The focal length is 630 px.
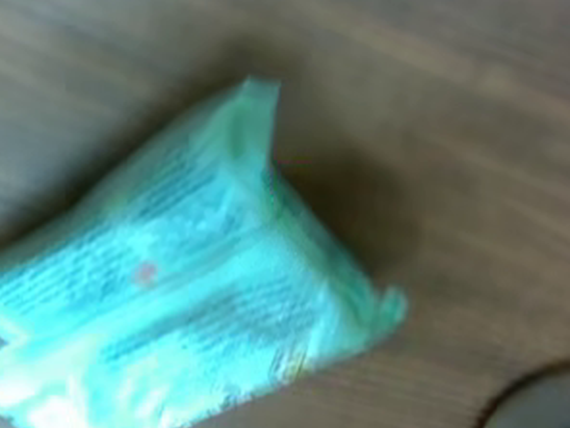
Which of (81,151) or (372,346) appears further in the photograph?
(372,346)

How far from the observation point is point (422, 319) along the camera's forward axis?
0.633ft

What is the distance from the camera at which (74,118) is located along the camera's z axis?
6.14 inches

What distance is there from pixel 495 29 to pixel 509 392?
11.5 cm

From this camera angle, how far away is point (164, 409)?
163 mm

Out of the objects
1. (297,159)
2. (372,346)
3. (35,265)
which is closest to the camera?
(35,265)

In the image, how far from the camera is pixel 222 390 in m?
0.16

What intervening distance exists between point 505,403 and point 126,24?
0.17 m

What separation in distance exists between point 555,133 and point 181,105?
3.68 inches

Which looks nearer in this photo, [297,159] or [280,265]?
[280,265]

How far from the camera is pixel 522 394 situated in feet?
0.68

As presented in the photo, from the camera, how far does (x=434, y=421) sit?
0.21 meters

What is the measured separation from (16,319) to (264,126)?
3.06 inches

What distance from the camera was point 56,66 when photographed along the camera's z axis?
0.15 m

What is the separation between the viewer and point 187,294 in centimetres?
14.7

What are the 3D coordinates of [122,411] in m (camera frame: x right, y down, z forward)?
(-0.044, 0.053, 0.162)

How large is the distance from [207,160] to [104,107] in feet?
0.12

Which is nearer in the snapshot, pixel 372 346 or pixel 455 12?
pixel 455 12

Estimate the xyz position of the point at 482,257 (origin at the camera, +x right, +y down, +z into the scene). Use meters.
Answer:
(0.054, 0.012, 0.185)

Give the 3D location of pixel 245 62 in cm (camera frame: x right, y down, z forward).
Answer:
(-1.0, -3.7, 15.4)

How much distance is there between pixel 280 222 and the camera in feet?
0.47

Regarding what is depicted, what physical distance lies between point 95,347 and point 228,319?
0.04 meters

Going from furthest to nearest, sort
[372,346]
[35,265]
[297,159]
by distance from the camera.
[372,346], [297,159], [35,265]
